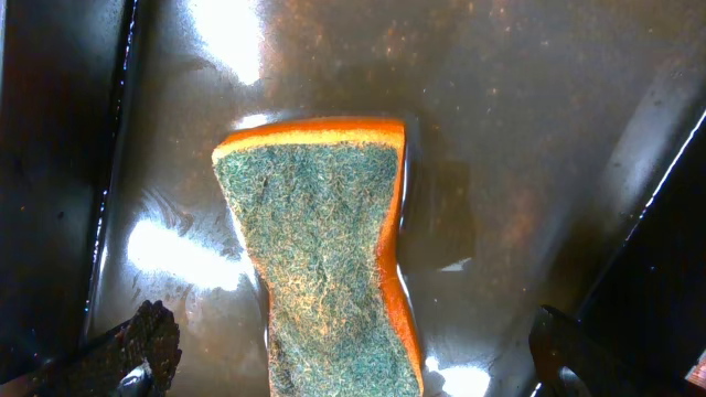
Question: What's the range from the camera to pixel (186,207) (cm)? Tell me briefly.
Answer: The z-distance from the camera to pixel (186,207) is 12.6 cm.

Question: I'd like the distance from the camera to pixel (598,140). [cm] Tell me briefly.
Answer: In this image, the depth of pixel (598,140) is roughly 11.3 cm.

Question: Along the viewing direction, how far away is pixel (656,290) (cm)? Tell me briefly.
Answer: The distance from the camera to pixel (656,290) is 10.6 cm.

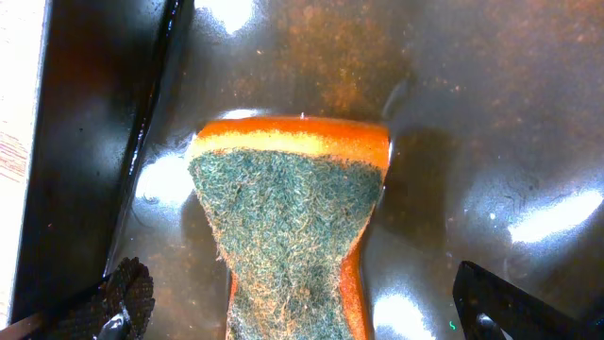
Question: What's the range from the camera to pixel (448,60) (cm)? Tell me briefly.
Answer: The z-distance from the camera to pixel (448,60) is 9.1 cm.

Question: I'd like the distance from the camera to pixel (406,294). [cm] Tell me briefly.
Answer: In this image, the depth of pixel (406,294) is roughly 12.0 cm.

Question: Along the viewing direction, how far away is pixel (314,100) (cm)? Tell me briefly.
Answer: The distance from the camera to pixel (314,100) is 10.2 cm.

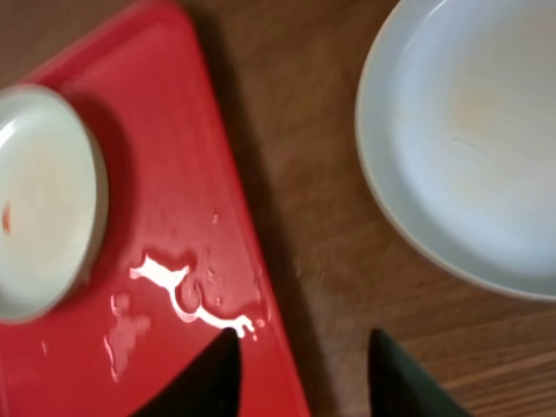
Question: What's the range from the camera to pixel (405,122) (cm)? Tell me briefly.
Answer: The z-distance from the camera to pixel (405,122) is 21.2 cm.

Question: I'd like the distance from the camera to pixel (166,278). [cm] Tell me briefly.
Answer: In this image, the depth of pixel (166,278) is roughly 27.1 cm.

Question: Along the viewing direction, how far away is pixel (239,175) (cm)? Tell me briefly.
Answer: The distance from the camera to pixel (239,175) is 25.5 cm.

